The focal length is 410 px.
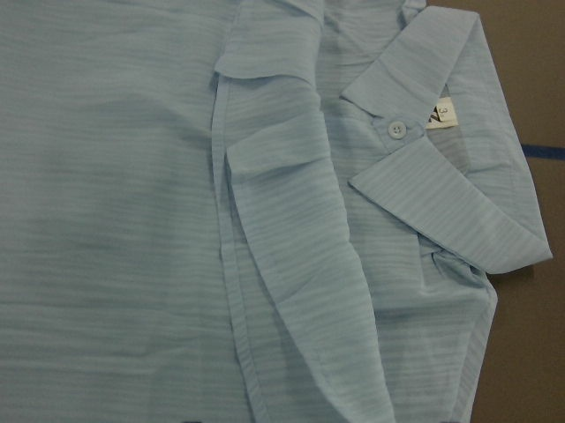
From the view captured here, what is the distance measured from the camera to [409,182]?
26.1 cm

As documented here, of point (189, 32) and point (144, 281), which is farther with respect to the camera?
point (189, 32)

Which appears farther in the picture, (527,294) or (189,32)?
(189,32)

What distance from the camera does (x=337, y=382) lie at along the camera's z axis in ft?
0.702

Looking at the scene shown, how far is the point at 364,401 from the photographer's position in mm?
210

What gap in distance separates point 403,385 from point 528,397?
6.8 cm

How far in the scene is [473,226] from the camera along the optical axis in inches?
9.89

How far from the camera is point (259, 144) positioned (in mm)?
250

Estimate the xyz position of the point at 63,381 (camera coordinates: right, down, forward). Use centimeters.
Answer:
(-11.0, 8.5, 20.3)

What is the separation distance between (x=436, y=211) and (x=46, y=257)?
0.753 ft

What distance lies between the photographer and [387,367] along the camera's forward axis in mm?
220

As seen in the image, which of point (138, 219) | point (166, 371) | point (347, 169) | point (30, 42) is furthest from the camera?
point (30, 42)

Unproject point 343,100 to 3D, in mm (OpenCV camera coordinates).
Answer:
(42, -76, 283)

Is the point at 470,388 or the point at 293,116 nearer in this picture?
the point at 470,388

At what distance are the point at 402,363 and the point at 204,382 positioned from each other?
0.347 ft

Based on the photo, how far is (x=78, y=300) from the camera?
218mm

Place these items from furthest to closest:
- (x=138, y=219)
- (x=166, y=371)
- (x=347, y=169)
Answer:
(x=347, y=169)
(x=138, y=219)
(x=166, y=371)

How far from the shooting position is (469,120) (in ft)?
0.920

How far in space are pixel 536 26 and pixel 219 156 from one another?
279mm

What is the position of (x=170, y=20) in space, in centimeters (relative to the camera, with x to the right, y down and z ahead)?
(-8.4, -14.2, 30.5)

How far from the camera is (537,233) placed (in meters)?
0.252

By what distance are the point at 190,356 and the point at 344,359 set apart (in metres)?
0.082

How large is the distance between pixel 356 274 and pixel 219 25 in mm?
211
